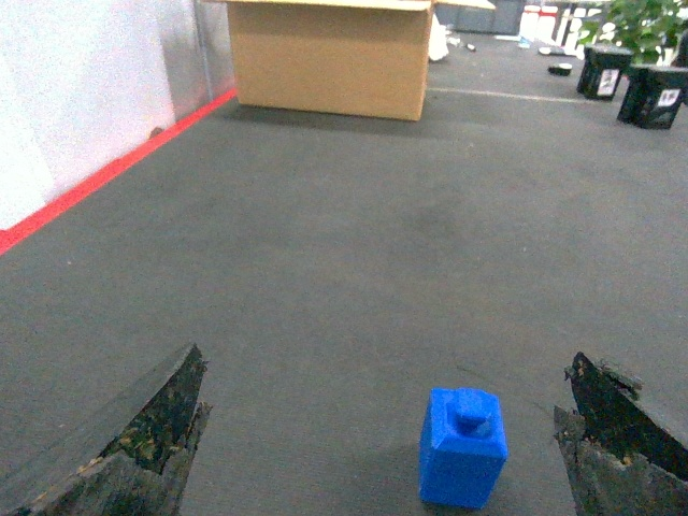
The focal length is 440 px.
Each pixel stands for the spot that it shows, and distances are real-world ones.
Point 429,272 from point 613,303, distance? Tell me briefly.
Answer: Between point 429,272 and point 613,303, the distance is 8 in.
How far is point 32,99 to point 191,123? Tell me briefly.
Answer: The distance of point 32,99 from point 191,123 is about 15 in.
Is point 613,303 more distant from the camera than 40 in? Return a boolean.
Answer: False
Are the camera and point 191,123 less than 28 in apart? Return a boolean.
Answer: False
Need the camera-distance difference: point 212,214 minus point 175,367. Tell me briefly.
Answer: Relative to point 175,367, point 212,214 is further back by 22 in.
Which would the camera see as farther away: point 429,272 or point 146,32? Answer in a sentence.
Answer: In terms of distance to the camera, between point 429,272 and point 146,32 the larger belongs to point 146,32.
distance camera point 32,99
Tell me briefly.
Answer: Looking through the camera, point 32,99 is about 24 in away.
